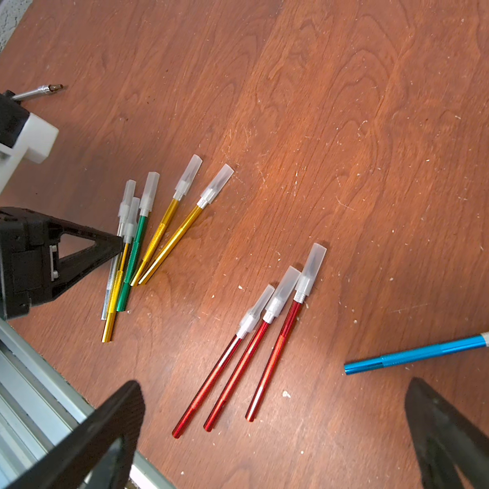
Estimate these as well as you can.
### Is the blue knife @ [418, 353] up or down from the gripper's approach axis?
Down

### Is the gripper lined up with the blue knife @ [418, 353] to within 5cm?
No

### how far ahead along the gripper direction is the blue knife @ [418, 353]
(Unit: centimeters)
7.5cm

